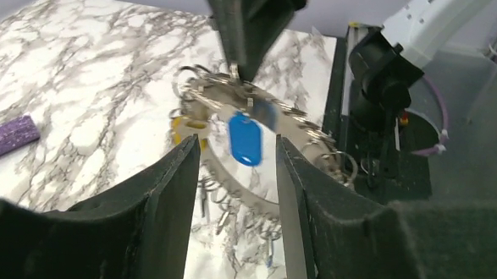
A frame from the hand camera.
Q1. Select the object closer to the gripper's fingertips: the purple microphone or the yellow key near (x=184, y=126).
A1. the yellow key

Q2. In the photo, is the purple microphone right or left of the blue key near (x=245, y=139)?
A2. left

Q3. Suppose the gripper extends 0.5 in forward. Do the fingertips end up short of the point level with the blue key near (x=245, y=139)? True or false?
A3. true

